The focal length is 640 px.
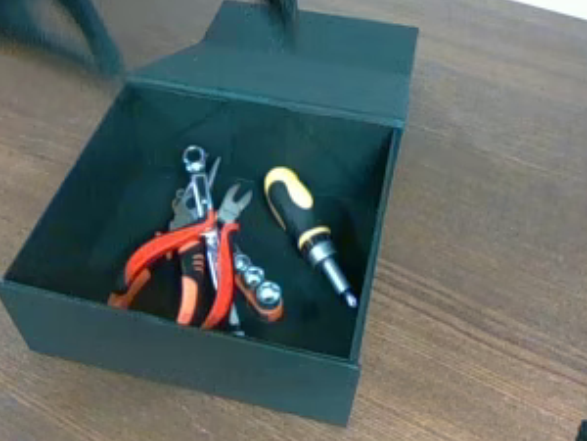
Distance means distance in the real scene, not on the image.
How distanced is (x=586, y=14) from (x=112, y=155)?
20.23 inches

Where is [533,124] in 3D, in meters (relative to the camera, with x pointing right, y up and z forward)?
(0.207, 0.083, 0.559)

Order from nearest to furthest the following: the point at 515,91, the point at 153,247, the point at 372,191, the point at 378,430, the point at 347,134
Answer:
the point at 378,430 < the point at 153,247 < the point at 347,134 < the point at 372,191 < the point at 515,91

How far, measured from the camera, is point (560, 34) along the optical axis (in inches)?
25.53

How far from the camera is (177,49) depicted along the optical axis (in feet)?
1.999

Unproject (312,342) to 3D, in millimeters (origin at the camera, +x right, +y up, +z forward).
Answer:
(11, -78, 410)

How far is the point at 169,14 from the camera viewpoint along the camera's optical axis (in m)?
0.648

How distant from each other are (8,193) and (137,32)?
0.753ft

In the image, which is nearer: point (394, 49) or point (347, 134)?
point (347, 134)

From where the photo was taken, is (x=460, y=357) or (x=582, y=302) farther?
(x=582, y=302)

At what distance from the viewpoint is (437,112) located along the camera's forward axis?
0.563 m

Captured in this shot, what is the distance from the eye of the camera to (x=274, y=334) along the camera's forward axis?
412mm

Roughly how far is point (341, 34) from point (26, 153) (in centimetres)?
32.2

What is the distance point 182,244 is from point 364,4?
1.258 feet

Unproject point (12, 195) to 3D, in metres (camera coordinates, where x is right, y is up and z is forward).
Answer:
(-0.218, 0.020, 0.482)

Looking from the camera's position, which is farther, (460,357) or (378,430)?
(460,357)

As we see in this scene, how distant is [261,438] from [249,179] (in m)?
0.201

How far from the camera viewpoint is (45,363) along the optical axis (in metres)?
0.394

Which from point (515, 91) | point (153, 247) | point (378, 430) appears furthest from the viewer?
point (515, 91)

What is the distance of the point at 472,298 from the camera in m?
0.441

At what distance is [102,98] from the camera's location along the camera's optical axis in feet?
1.829

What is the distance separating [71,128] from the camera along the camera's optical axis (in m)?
0.533

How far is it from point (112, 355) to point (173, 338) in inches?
2.30
